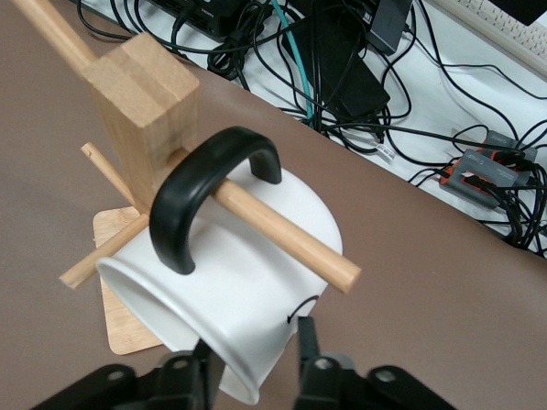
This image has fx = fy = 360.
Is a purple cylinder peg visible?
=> Nope
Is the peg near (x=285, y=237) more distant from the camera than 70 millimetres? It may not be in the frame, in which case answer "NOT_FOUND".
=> Yep
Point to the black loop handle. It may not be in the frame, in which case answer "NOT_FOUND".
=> (x=199, y=195)
